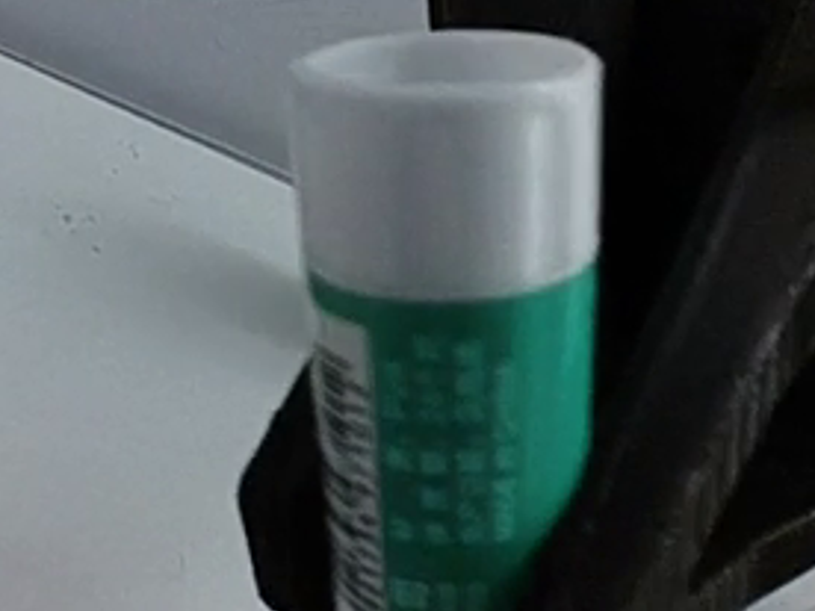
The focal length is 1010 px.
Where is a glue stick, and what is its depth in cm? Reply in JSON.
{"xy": [447, 149], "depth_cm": 5.3}
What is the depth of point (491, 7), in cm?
12.5
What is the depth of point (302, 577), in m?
0.08
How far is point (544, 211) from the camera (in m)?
0.06
